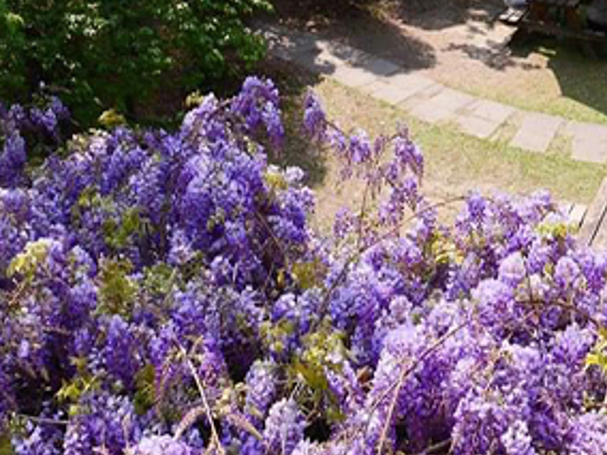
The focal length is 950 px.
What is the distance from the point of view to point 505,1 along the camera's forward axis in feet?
41.2

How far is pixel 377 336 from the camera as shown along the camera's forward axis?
2.85 meters

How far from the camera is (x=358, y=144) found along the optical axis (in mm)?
4460

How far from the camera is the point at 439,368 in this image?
2.55 meters

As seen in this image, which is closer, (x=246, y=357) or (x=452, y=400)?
(x=452, y=400)

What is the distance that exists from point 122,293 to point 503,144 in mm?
6777

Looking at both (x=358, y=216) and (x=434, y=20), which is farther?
(x=434, y=20)

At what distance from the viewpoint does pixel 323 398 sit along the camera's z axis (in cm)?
260

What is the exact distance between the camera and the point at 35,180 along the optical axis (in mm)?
3754

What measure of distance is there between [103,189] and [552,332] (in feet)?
5.92

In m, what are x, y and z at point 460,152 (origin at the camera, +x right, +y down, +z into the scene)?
(1.49, -0.71, 8.97)

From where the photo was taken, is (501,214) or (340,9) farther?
(340,9)

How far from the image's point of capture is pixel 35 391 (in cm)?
292

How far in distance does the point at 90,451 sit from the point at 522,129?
7.56 m

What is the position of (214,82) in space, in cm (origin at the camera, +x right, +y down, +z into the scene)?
(-91, -151, 1010)

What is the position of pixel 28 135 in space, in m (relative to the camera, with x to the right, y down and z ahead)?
(-1.39, -0.48, 5.12)

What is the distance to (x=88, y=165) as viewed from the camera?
382 centimetres

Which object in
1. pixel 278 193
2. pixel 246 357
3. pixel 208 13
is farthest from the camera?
pixel 208 13

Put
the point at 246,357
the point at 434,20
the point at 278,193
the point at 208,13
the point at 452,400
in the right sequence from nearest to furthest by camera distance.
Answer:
the point at 452,400
the point at 246,357
the point at 278,193
the point at 208,13
the point at 434,20

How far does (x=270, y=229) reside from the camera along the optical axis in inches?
133

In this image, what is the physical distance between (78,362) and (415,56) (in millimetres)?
9134

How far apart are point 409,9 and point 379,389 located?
36.1 ft

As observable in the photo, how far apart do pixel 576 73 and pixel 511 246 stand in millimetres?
8146
